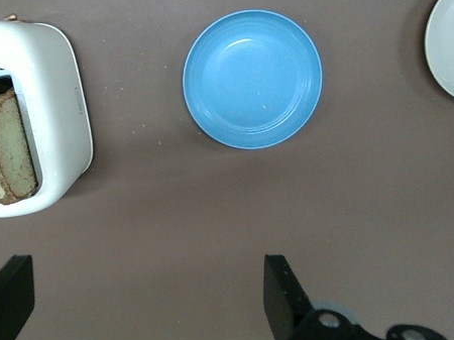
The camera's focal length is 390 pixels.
Question: How must the blue plate located at (x=252, y=79) translate in the camera frame (left/right, up/down, forward/back) to arrive where the white toaster located at (x=54, y=111) is?
(1) right 0.251 meters / down 0.048 meters / back 0.127 meters
(2) left 0.251 meters / up 0.048 meters / back 0.127 meters
(3) right 0.251 meters / up 0.048 meters / back 0.127 meters
(4) left 0.251 meters / down 0.048 meters / back 0.127 meters
Answer: (4)

Question: Would the blue plate located at (x=252, y=79) be too wide to fit between fingers spread 0.3 meters apart?
(1) Yes
(2) No
Answer: (2)

